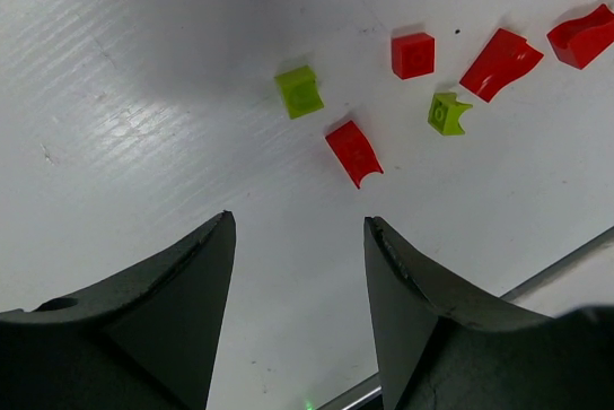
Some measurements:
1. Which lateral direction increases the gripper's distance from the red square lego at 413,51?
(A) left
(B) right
A
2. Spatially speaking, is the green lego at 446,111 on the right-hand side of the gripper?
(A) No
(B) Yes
B
